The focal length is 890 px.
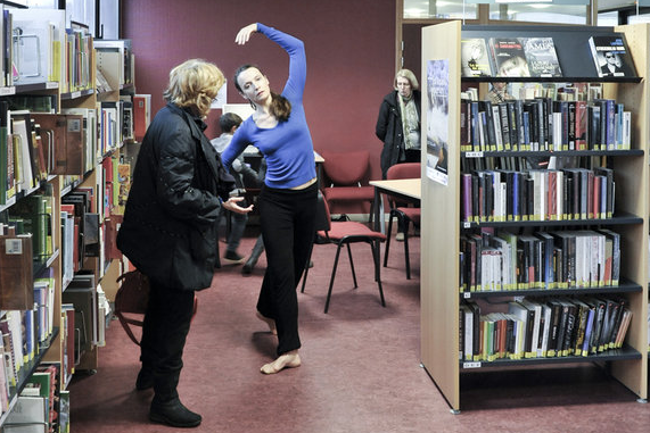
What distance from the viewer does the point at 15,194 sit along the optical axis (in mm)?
3044

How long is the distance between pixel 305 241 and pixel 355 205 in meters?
5.03

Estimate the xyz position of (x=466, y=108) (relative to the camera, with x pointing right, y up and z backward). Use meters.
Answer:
(0.65, 0.49, -4.05)

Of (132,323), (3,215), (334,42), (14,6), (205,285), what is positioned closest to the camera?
(3,215)

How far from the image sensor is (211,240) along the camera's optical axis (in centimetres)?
382

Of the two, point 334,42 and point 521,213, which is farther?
point 334,42

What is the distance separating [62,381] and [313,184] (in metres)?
1.66

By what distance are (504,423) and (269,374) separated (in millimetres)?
1306

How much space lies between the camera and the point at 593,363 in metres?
4.90

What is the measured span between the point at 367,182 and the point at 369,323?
4264 mm

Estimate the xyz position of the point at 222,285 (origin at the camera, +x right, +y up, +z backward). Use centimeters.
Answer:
(-79, -53, -683)

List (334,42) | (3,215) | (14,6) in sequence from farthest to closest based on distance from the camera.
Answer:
(334,42)
(14,6)
(3,215)

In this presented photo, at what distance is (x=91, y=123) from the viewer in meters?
4.57

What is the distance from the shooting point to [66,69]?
13.8ft

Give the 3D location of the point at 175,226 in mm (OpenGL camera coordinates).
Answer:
(-629, -43, -3741)

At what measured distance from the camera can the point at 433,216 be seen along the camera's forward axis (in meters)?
4.47

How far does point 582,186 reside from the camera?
4.24 metres

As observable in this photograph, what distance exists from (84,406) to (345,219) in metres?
5.11

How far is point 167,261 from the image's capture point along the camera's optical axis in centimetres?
372

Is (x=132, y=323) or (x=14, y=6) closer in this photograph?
(x=132, y=323)

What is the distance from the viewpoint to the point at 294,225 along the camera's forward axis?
4.75 meters

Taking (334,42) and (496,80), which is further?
(334,42)

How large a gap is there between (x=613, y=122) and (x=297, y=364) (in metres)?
2.06
